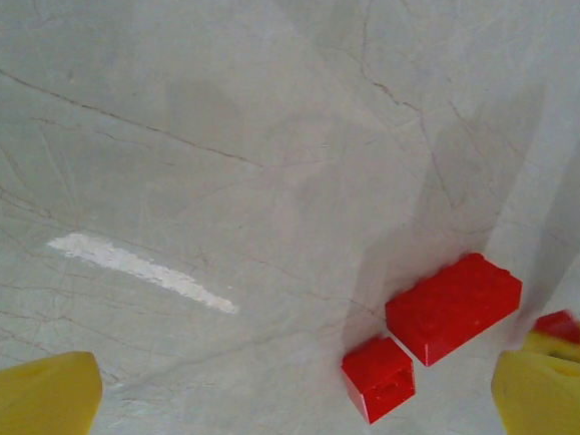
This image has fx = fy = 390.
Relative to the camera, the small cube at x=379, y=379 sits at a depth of 19.2 cm.
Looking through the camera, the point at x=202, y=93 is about 12.1 cm away.
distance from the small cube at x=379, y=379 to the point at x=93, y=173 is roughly 15.7 cm
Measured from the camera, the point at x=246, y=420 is 19.6 cm away.
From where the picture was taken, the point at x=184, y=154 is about 12.6 cm away.
